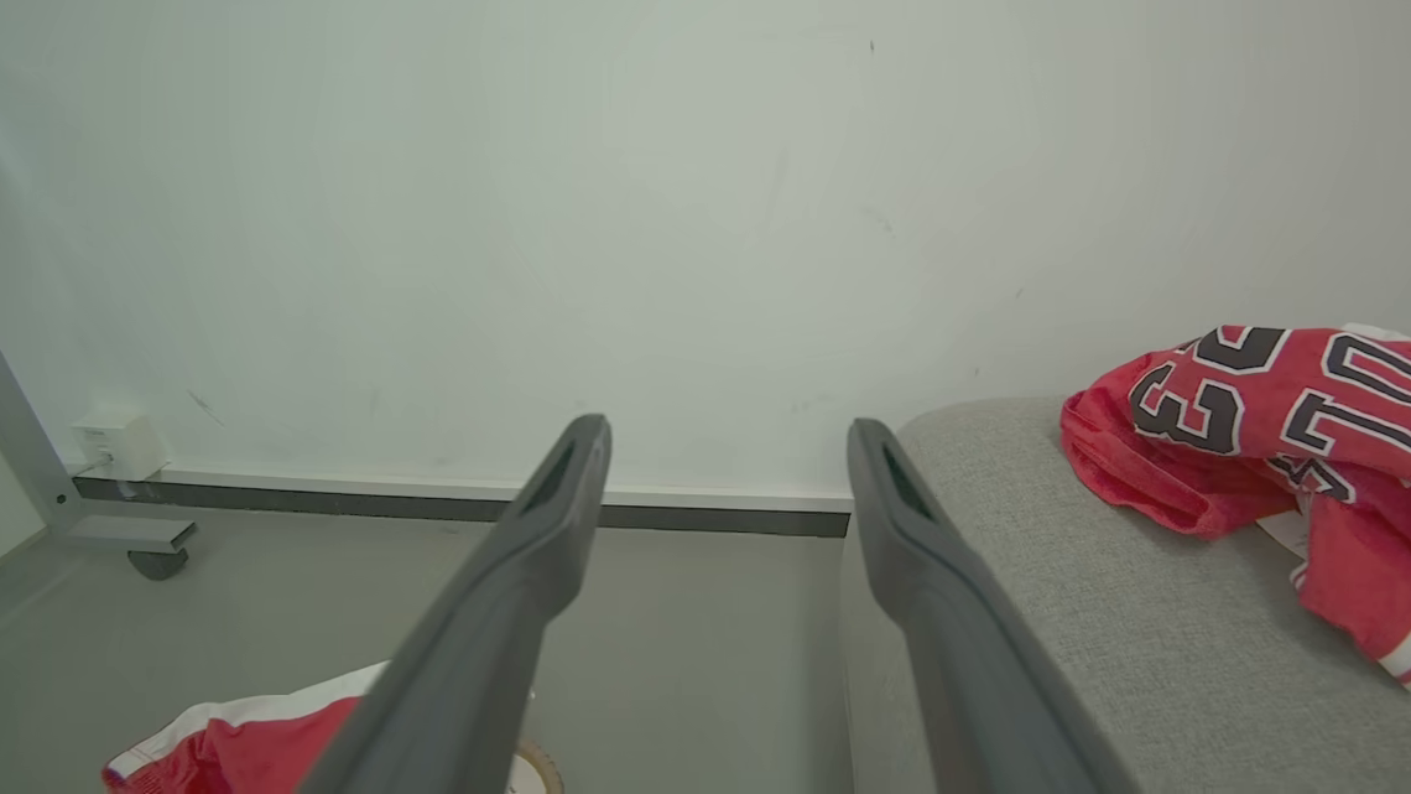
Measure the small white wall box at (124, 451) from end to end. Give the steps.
Real size ≈ 11.4 cm
Opposite edges: (103, 409), (138, 480)
Size in the image = √((138 - 103)² + (480 - 409)²) = 79 px
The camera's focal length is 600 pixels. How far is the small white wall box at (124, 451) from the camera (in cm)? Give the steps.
Depth = focal length · real size / size in the image = 600 · 11.4 / 79 = 86.6 cm
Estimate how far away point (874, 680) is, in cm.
37.8
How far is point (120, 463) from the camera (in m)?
0.824
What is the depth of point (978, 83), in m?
0.574
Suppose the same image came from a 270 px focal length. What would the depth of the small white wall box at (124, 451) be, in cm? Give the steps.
Depth = focal length · real size / size in the image = 270 · 11.4 / 79 = 39.0 cm
